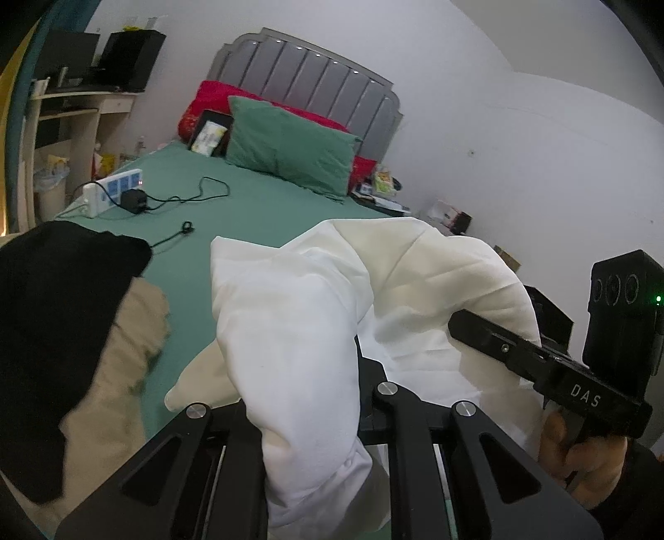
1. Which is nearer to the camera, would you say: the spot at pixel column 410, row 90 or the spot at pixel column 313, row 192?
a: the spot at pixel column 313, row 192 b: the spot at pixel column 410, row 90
a
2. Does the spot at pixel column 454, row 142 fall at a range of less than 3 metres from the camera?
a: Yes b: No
a
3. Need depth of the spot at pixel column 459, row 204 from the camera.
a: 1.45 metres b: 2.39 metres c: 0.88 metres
b
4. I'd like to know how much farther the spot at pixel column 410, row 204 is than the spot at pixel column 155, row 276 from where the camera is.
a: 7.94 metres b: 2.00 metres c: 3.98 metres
b
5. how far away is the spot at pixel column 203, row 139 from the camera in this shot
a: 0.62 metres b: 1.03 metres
b
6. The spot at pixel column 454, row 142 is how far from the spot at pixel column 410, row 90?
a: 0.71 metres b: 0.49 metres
a
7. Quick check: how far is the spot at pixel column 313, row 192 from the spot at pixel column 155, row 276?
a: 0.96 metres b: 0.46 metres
a
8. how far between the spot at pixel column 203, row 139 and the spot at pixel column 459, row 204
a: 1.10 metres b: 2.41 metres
b
